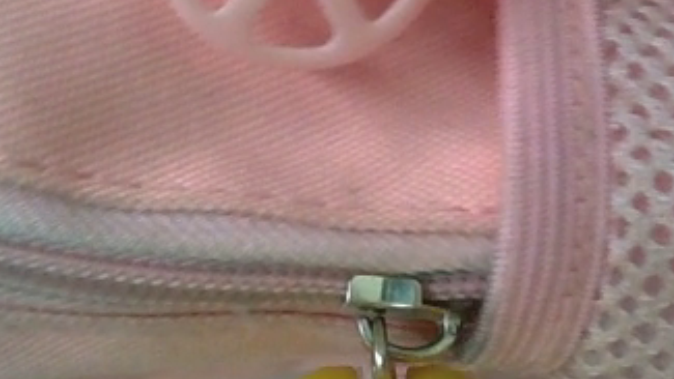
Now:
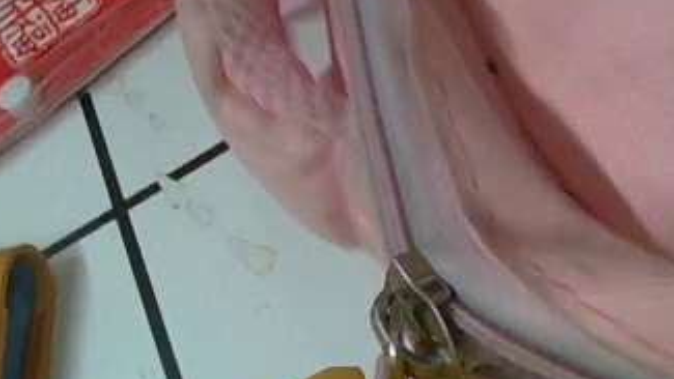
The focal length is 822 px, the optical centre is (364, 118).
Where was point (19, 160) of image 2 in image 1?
out of view
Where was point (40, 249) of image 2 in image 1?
out of view
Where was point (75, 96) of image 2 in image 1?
out of view
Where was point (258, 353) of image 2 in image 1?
out of view
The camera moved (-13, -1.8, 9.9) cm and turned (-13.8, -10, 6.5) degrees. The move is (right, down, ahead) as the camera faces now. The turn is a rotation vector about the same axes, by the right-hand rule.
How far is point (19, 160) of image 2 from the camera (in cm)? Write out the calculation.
In image 1: out of view, so can't triangulate
Depth by eye ~ 24.8 cm
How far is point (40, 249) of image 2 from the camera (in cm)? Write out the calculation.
In image 1: out of view, so can't triangulate
Depth by eye ~ 22.9 cm
